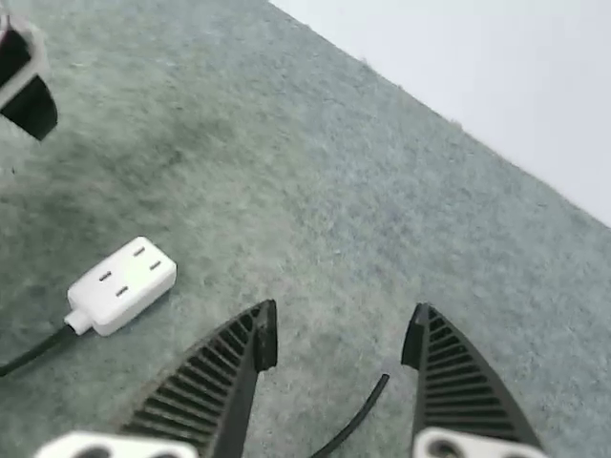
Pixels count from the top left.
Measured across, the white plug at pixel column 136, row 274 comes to three centimetres.
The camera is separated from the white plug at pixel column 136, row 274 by twenty-two centimetres.
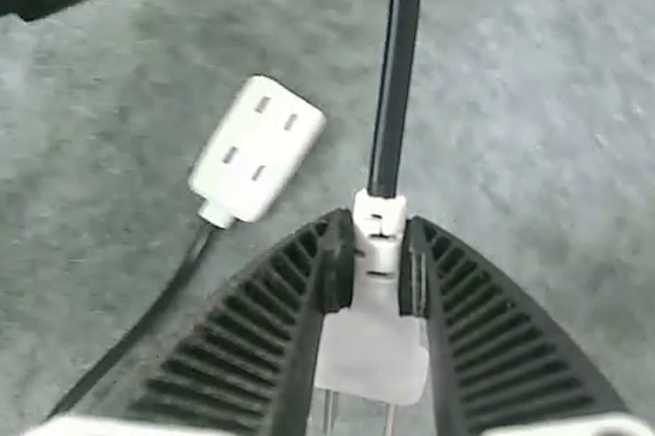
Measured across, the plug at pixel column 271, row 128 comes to three centimetres.
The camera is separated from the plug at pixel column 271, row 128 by twenty-three centimetres.
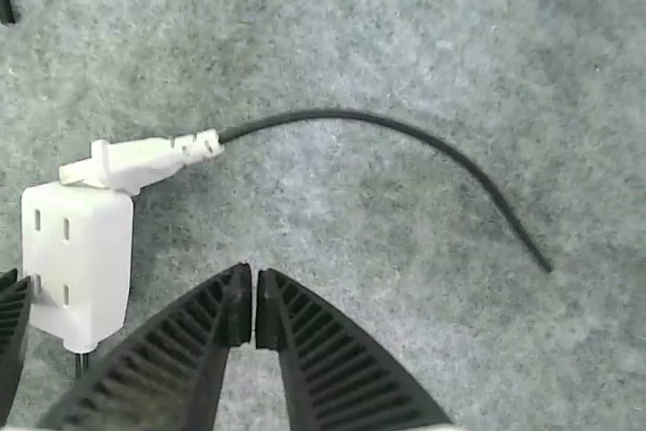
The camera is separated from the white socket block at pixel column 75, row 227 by fifteen centimetres.
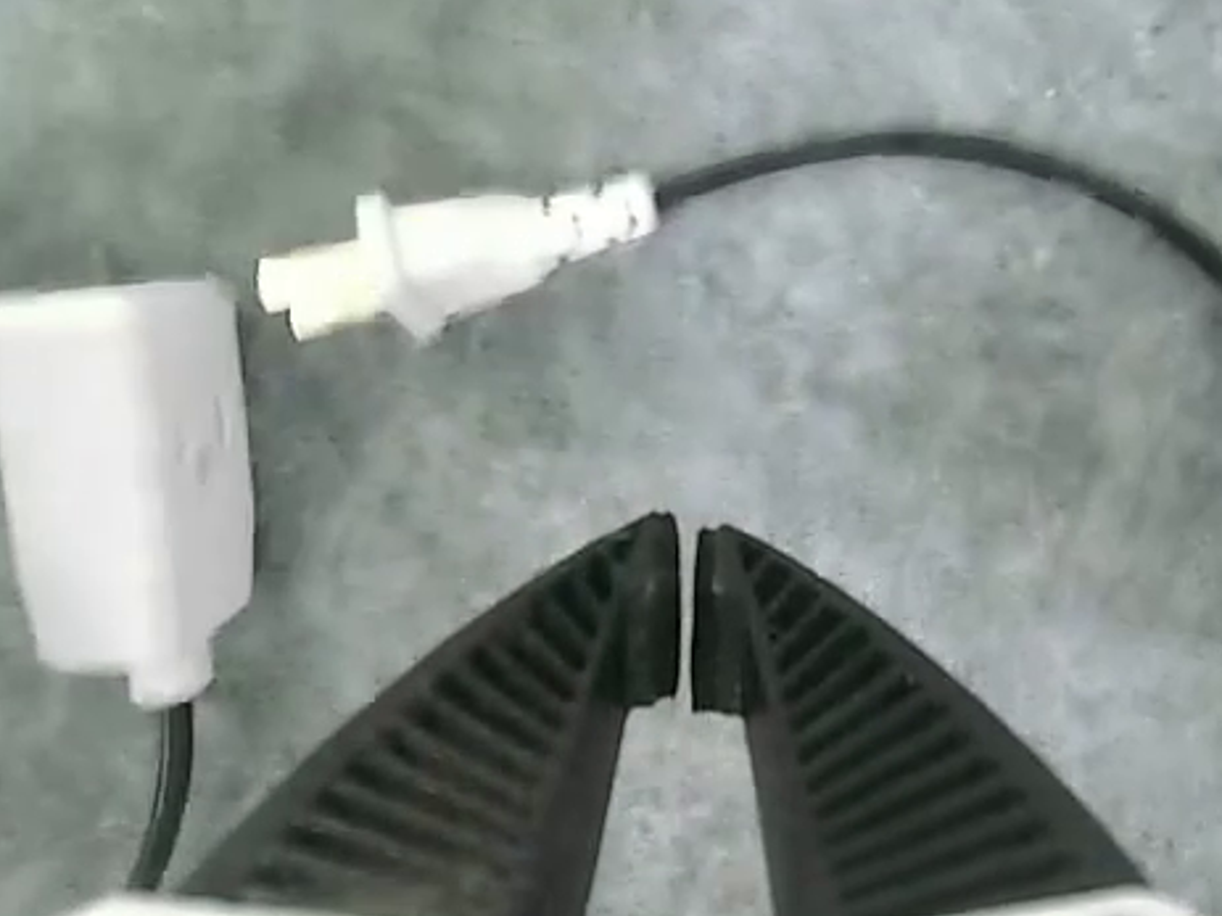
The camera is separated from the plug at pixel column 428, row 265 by sixteen centimetres.
